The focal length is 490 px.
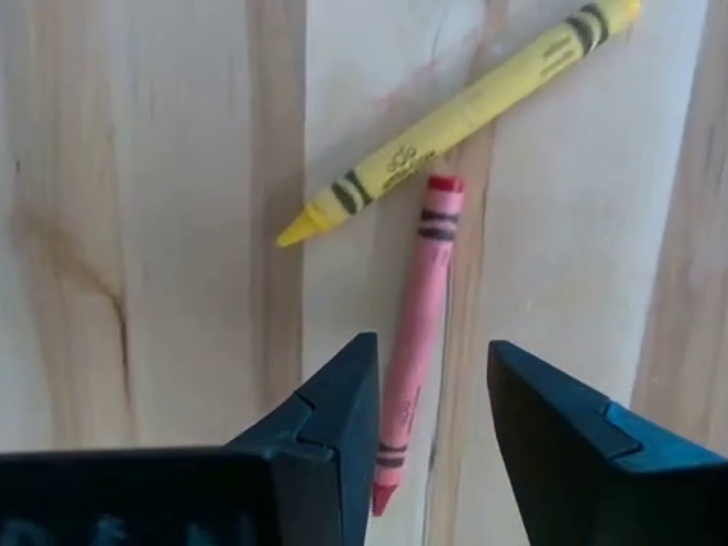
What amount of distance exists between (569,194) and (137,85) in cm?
10.2

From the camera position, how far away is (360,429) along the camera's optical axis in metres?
0.075

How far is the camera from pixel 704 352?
122mm

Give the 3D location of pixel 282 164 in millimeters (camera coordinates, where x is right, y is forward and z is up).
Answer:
(-19, 116, 25)

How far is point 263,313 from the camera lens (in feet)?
0.412

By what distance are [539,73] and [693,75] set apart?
0.119ft

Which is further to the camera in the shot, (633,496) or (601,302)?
(601,302)

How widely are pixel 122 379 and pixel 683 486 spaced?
0.129 metres

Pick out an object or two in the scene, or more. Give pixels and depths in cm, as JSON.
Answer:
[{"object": "red crayon", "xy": [417, 328], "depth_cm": 12.1}, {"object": "yellow crayon", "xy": [458, 112], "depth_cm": 10.8}]

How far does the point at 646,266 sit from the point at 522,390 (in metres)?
0.059

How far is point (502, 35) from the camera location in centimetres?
10.6

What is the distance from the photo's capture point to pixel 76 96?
0.115m

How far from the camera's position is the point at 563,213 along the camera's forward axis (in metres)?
0.115

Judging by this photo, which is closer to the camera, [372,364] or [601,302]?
[372,364]

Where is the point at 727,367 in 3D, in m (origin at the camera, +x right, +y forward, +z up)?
(0.096, 0.123, -0.025)

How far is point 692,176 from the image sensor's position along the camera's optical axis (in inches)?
4.38

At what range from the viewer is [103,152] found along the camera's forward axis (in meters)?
0.117

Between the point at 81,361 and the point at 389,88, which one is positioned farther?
the point at 81,361
